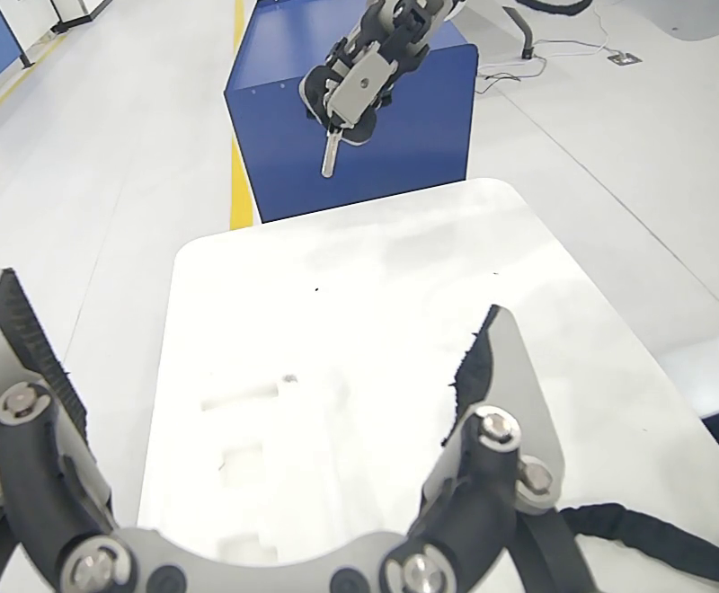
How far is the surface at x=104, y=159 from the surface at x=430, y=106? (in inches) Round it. 90
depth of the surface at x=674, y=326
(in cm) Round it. 134
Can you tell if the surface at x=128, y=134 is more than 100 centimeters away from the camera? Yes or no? Yes
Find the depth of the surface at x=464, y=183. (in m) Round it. 0.80
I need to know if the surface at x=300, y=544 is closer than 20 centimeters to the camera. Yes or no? No
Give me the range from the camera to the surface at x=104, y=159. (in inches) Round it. 90
